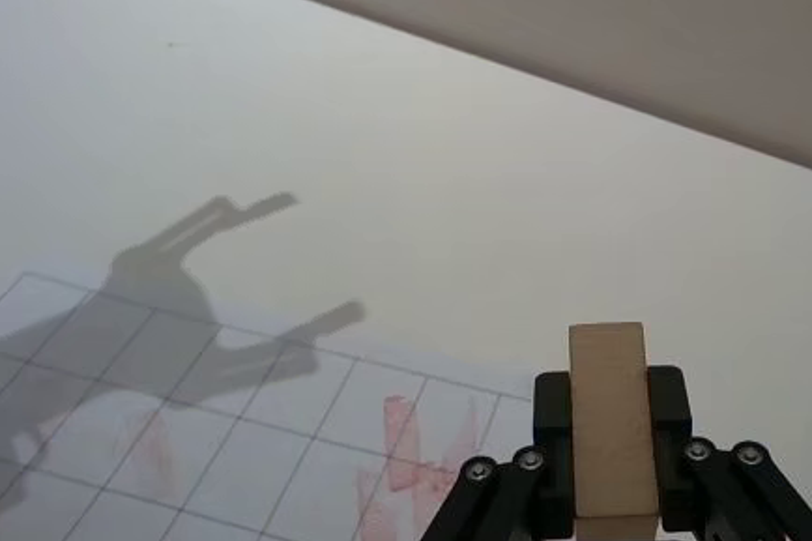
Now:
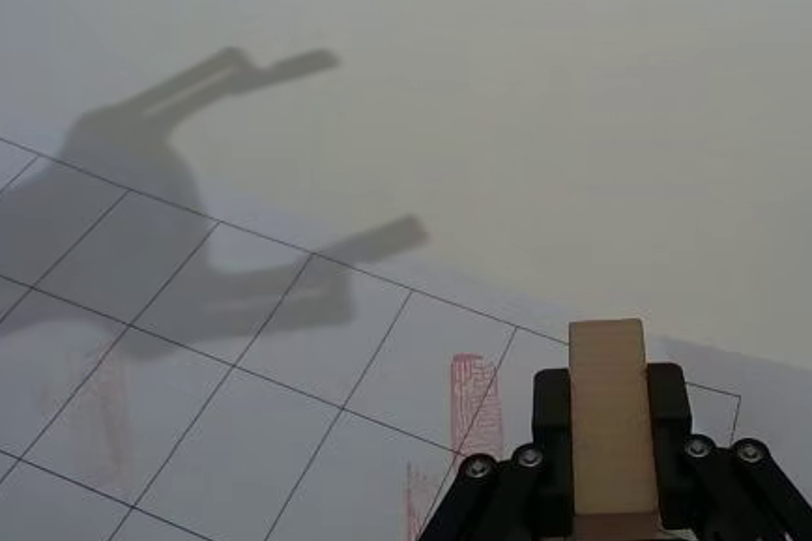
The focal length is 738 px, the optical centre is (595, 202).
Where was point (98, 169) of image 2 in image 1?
[134, 296]
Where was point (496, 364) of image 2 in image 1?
[414, 402]
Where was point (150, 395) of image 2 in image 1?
[185, 441]
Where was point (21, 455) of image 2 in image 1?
[103, 486]
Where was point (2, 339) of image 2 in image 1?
[80, 414]
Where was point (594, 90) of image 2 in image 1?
[473, 216]
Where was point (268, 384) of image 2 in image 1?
[263, 426]
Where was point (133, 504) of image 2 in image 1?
[181, 508]
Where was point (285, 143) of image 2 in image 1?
[263, 268]
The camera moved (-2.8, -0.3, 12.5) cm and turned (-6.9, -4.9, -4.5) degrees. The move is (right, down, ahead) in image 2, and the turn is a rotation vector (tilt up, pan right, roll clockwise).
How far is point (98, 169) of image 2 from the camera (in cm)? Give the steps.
Match in image 1: (134, 296)
Lens distortion: small
Without the rotation = (134, 296) rotated by (6.9, 4.9, 4.5) degrees = (217, 172)
Parallax in x = 217 - 98 = 119 px
Pixels from centre = 217 - 595 = -378 px
Depth = (focal length * move right - pixels from centre * move ahead) / parallax = (738 * (-2.8) - (-378) * 12.5) / 119 = (-2066.4 - (-4725)) / 119 = 2658.6 / 119 = 22.3 cm
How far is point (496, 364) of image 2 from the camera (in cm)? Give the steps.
Match in image 1: (414, 402)
Lens distortion: small
Without the rotation = (414, 402) rotated by (6.9, 4.9, 4.5) degrees = (472, 295)
Parallax in y = 295 - 364 = -69 px
Pixels from centre = 295 - 202 = 93 px
Depth = (focal length * move down - pixels from centre * move ahead) / parallax = (738 * (-0.3) - 93 * 12.5) / (-69) = (-221.4 - 1162.5) / (-69) = -1383.9 / (-69) = 20.1 cm
